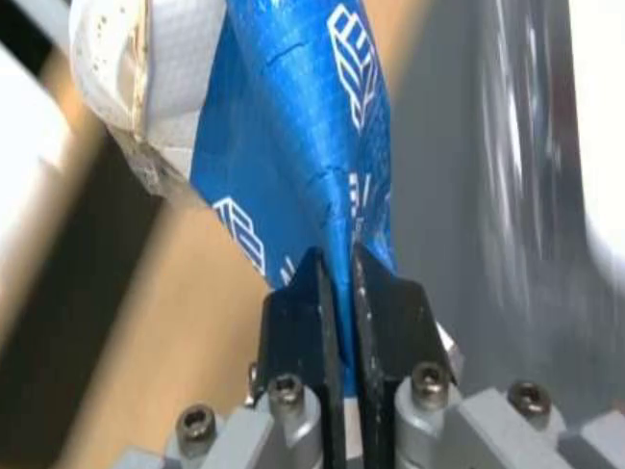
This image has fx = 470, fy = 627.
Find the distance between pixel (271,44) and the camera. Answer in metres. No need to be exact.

0.13 metres.

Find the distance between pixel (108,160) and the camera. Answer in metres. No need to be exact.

0.28 metres.

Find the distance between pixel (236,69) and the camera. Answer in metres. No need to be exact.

0.14 metres.

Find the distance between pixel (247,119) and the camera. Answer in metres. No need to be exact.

0.14 metres.

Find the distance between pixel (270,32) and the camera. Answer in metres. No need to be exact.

0.13 metres.

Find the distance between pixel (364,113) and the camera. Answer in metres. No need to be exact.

0.13 metres.

